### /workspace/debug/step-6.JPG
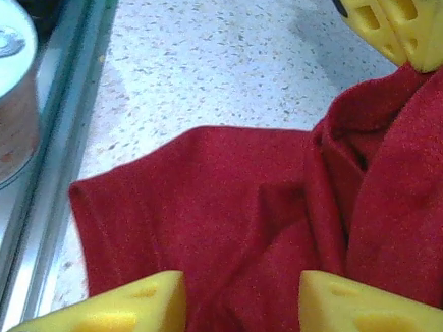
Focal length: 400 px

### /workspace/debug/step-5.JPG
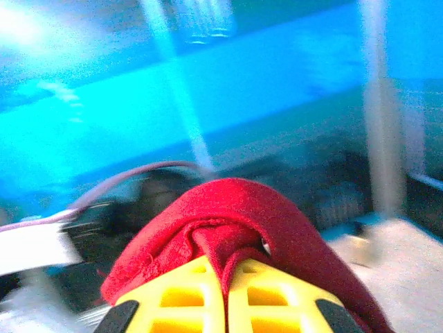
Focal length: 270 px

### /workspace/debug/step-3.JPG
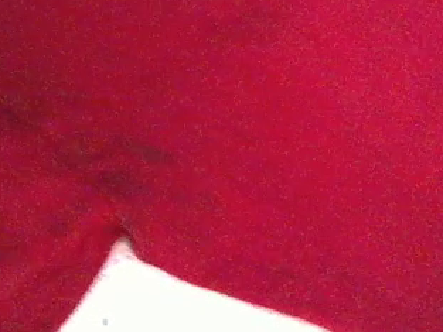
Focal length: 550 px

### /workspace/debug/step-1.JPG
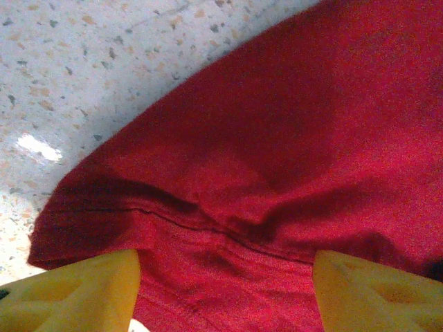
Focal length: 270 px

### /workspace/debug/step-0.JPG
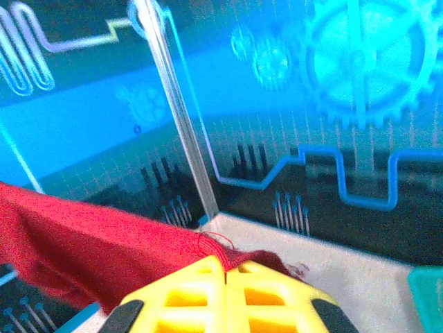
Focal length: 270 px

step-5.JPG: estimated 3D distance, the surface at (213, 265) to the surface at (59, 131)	676 mm
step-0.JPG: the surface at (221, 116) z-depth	883 mm
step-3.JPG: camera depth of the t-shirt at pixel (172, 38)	283 mm
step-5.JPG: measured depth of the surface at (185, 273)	76 mm
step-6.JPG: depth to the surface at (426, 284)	135 mm
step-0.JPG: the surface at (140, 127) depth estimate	892 mm
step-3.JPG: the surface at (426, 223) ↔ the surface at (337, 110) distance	126 mm
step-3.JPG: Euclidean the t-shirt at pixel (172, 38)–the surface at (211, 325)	156 mm
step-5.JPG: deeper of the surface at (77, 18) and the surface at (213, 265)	the surface at (77, 18)
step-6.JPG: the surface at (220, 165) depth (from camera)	210 mm
